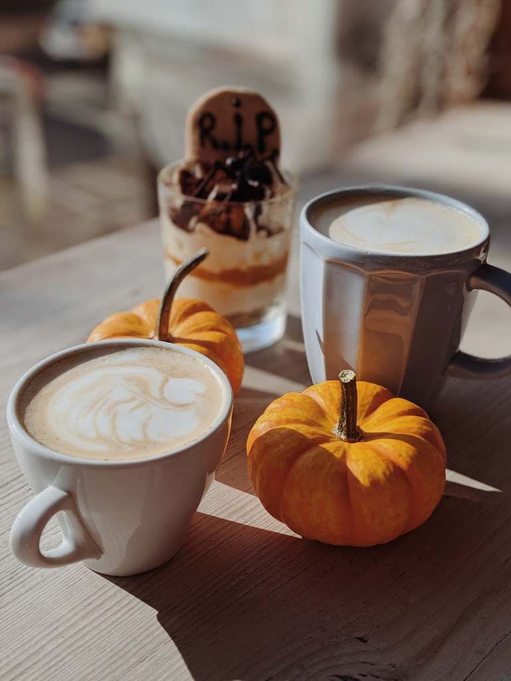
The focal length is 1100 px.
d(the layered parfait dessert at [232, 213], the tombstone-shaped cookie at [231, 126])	59 mm
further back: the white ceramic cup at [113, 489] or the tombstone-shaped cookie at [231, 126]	the tombstone-shaped cookie
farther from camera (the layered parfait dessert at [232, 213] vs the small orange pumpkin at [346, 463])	the layered parfait dessert
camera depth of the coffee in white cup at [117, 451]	433 mm
